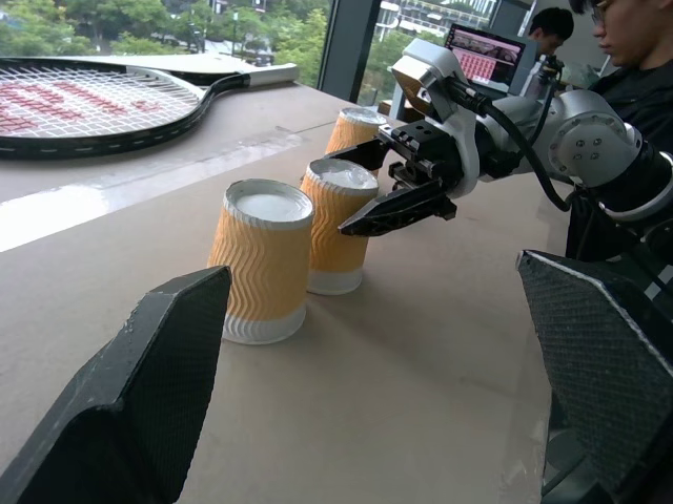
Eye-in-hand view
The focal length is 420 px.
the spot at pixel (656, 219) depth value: 0.341 m
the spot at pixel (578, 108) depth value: 0.309 m
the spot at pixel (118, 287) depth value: 0.260 m
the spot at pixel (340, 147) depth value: 0.445 m
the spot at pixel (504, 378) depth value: 0.280 m
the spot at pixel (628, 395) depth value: 0.064 m
